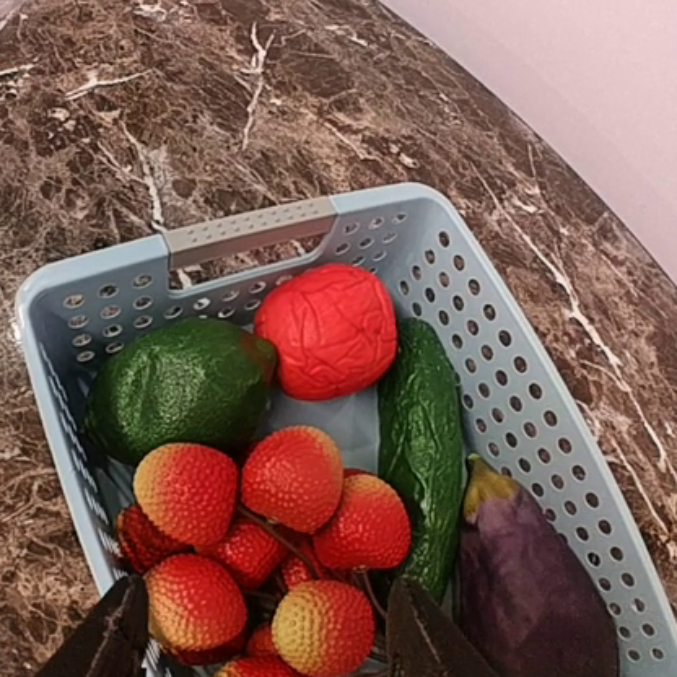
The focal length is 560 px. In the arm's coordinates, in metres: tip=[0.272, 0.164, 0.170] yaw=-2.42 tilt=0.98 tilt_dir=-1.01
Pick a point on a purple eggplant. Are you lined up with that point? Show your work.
Purple eggplant: at (532, 612)
Spot straight below the gripper: (208, 605)
Offset right in the picture ≈ 0.138 m
Offset up in the picture ≈ -0.012 m
Picture right, in the arm's axes = (cos(yaw), sin(yaw)) = (cos(-2.42), sin(-2.42)) = (-0.751, -0.661)
Picture up, in the arm's axes = (-sin(yaw), cos(yaw)) = (0.661, -0.751)
Move = offset right × picture right + offset up × picture up = 0.138 × (-0.751, -0.661) + (-0.012) × (0.661, -0.751) = (-0.112, -0.082) m
New position = tip + move = (0.272, 0.164) + (-0.112, -0.082) = (0.160, 0.082) m
Length of the move = √((-0.112)² + (-0.082)²) = 0.139 m
Lined up (within 0.02 m)? 0.139 ≥ 0.02, so no
